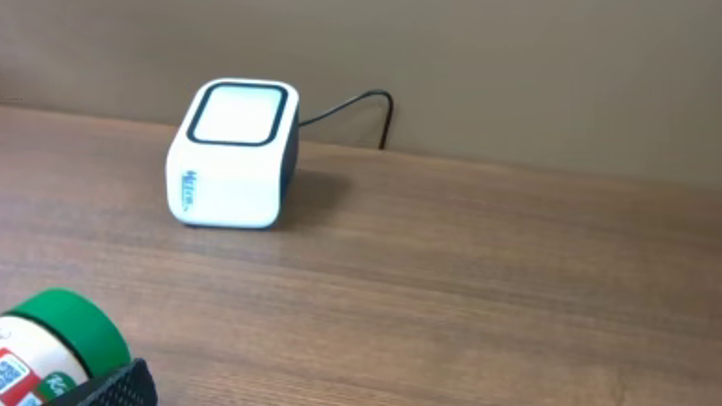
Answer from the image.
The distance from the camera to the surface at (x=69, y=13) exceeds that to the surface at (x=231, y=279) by 0.222 meters.
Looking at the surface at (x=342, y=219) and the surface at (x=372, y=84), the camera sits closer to the surface at (x=342, y=219).
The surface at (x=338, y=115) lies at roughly 0.644 meters from the camera.
